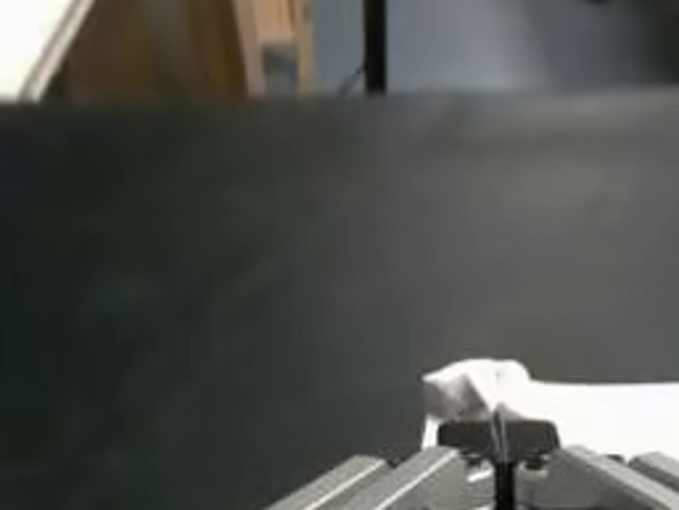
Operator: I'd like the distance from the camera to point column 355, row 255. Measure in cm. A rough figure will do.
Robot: The depth is 33 cm.
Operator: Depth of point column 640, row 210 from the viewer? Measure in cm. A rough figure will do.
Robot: It's 34 cm away.
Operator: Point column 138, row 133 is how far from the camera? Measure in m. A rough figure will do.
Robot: 0.40 m or so.
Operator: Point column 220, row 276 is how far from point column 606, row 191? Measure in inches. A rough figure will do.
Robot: I get 6 in.
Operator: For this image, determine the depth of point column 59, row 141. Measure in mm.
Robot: Somewhere near 401 mm.
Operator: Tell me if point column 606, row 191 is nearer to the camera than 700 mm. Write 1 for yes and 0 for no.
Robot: 1
